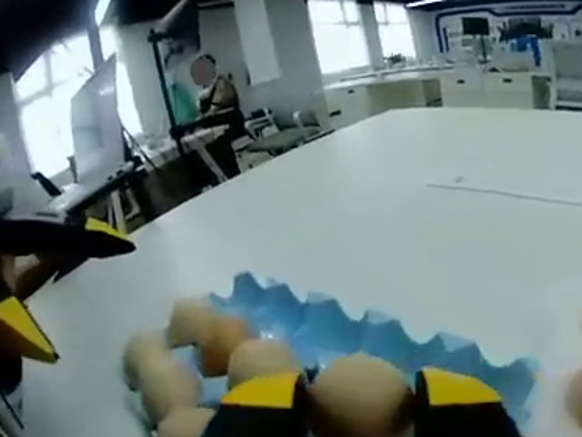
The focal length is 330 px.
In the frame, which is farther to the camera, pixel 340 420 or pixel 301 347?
pixel 301 347

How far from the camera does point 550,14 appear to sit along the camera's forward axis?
160.15 inches

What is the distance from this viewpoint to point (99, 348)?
0.951 ft

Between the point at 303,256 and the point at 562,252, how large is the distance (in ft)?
0.846

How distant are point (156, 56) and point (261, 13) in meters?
2.744

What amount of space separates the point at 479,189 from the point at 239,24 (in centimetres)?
469.9

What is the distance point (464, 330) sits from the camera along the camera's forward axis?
0.190 meters

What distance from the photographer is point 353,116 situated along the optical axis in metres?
3.256

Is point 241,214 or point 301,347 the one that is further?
point 241,214

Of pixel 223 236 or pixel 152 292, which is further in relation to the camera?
pixel 223 236

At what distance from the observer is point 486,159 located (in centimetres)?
45.2

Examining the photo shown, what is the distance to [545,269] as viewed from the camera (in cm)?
20.6

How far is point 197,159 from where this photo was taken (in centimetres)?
215.2

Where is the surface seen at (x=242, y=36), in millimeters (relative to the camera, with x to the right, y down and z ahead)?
(-801, -2540, 4116)

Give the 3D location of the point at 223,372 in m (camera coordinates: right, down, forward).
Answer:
(-0.044, 0.090, 0.178)

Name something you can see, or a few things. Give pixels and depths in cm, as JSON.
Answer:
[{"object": "blue egg tray", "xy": [326, 322], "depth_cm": 20.8}]

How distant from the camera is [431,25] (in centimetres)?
548.1

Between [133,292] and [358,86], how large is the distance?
3.130 metres
